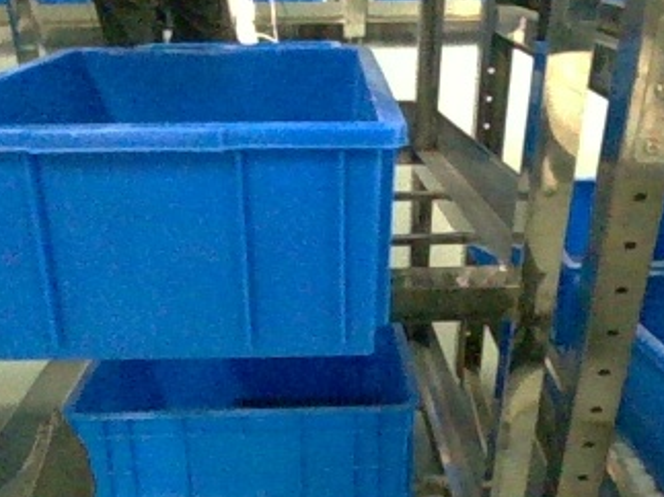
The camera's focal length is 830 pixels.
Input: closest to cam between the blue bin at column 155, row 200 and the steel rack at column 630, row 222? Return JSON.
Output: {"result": "blue bin"}
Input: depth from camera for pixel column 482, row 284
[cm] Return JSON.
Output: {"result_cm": 76.1}
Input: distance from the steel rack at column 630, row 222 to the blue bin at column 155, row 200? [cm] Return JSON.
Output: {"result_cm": 44.3}
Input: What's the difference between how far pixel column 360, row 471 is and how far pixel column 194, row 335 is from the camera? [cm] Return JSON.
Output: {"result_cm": 41.7}
